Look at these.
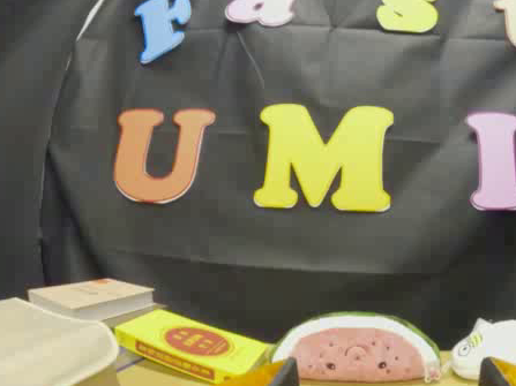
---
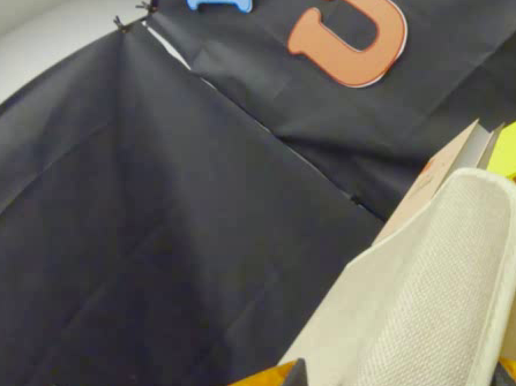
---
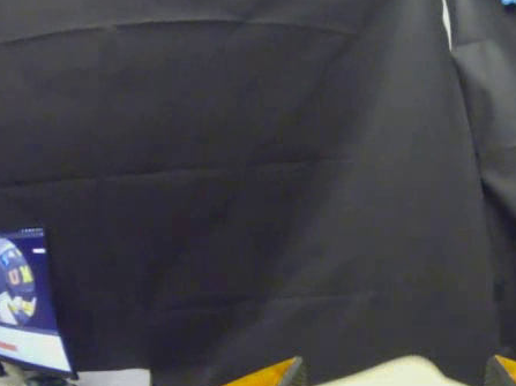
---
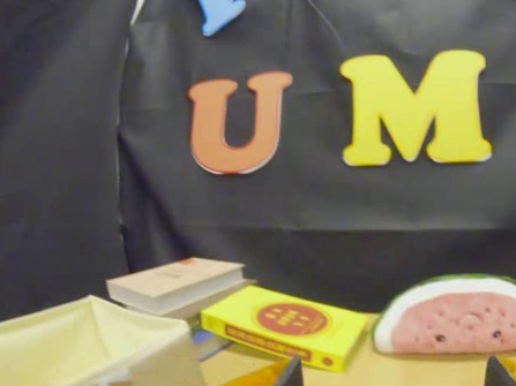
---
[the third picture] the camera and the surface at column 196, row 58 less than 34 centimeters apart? No
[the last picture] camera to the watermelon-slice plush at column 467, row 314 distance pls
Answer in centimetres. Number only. 47
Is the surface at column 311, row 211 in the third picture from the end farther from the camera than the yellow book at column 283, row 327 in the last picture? Yes
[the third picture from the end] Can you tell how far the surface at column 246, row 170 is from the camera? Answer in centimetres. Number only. 113
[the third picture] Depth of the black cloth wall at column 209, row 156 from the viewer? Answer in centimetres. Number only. 85
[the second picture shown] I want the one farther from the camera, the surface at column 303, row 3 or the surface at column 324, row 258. surface at column 324, row 258
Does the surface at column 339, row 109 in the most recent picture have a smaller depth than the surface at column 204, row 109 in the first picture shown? Yes
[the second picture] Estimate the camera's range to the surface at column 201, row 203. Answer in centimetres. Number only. 109
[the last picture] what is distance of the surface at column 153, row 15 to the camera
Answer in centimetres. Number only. 116
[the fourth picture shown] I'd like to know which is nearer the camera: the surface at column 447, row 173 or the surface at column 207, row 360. surface at column 207, row 360
